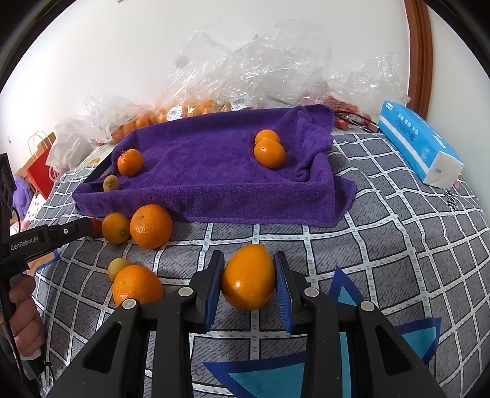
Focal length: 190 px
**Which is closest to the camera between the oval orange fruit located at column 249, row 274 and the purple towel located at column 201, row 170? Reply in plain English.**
Between the oval orange fruit located at column 249, row 274 and the purple towel located at column 201, row 170, the lens is nearest to the oval orange fruit.

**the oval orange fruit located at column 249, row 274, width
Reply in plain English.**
The physical width of the oval orange fruit located at column 249, row 274 comes out to 29 mm.

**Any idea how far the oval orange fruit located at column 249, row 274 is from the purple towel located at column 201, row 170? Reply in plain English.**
Measured in 3D, the distance from the oval orange fruit located at column 249, row 274 to the purple towel located at column 201, row 170 is 165 mm.

